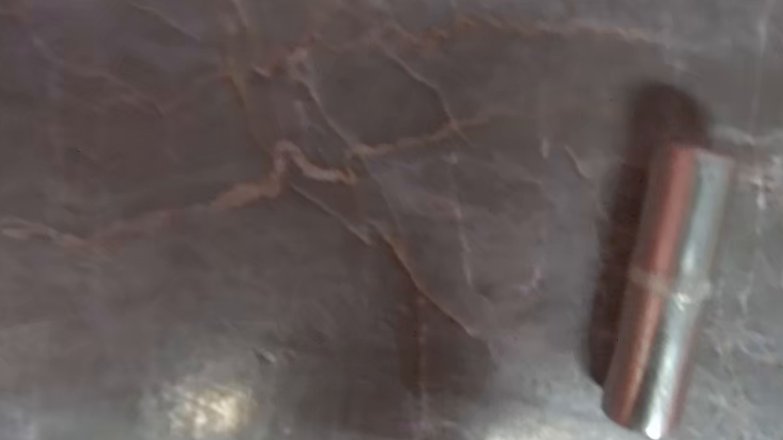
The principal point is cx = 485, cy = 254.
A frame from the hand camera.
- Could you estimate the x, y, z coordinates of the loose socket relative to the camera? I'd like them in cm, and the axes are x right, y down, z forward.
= (3.1, 0.5, 10.9)
